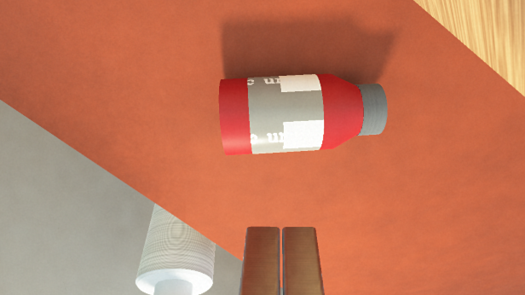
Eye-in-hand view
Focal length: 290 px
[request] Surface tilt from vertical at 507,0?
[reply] About 0 degrees
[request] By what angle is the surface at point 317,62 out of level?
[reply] About 0 degrees
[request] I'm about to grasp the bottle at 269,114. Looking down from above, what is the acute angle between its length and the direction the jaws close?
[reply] About 1 degree
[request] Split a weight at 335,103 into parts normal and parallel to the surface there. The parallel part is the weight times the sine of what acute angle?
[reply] About 51 degrees
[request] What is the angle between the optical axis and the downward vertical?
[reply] About 46 degrees
